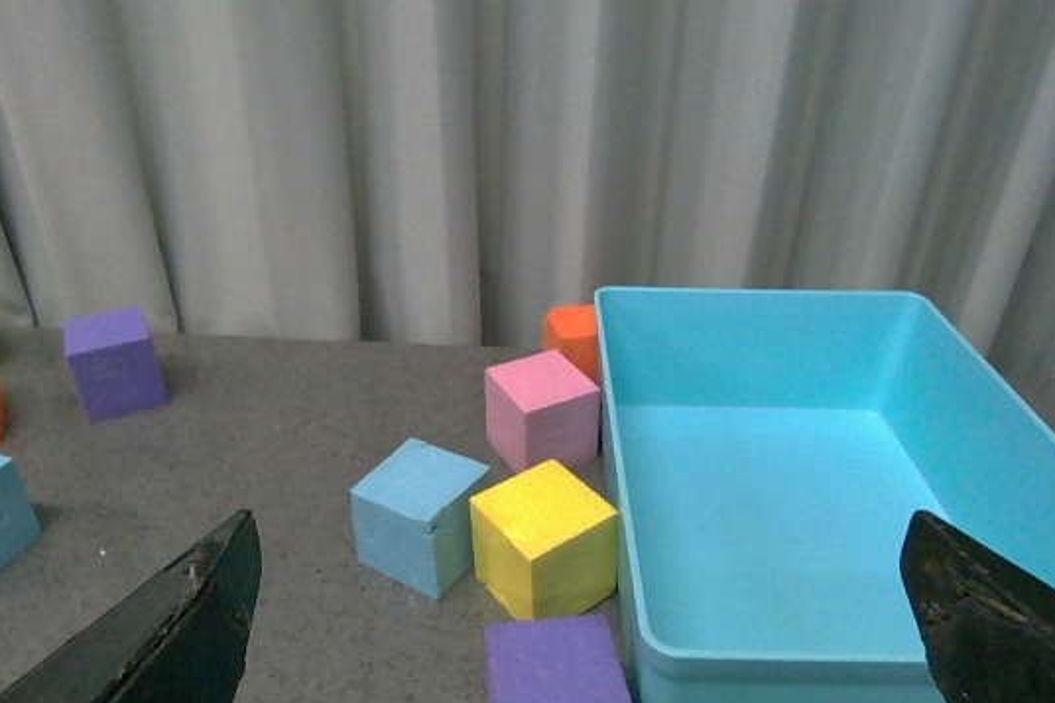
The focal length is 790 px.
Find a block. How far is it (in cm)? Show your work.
Location: (410, 505)
Endpoints: (393, 577), (439, 449)
Apparent size = √((439 - 393)² + (577 - 449)²) = 136 px
Actual size ≈ 8.0 cm
Depth = focal length · actual size / apparent size = 790 · 8.0 / 136 = 46.5 cm
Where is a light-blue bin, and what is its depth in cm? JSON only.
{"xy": [782, 424], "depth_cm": 60.2}
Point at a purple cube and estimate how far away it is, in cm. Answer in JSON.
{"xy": [559, 700], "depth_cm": 32.7}
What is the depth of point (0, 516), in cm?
46.7
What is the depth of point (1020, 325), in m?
0.71
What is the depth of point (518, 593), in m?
0.42
